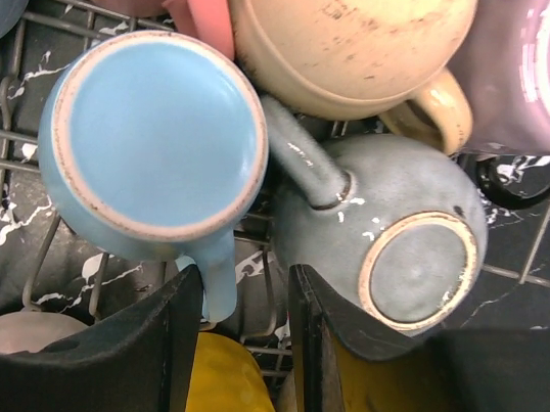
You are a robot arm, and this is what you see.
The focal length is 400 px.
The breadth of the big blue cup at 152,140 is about 61 mm.
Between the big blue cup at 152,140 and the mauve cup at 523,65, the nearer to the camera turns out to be the big blue cup.
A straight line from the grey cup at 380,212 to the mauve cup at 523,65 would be 78 mm long.
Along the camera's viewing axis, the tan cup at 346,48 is 134 mm out.
